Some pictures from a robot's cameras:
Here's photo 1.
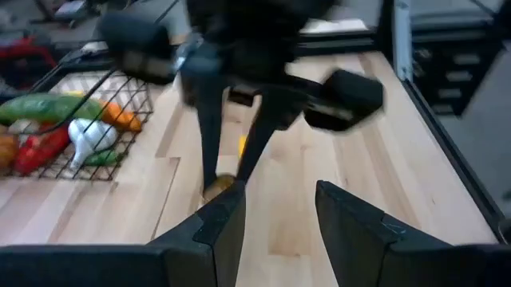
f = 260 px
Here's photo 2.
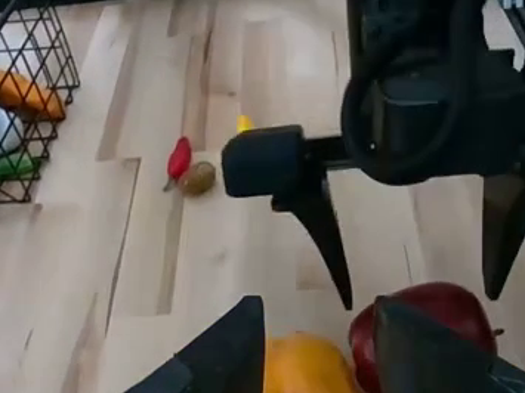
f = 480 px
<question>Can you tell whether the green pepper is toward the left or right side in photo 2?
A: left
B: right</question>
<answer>A</answer>
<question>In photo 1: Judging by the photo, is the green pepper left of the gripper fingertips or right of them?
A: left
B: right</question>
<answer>A</answer>
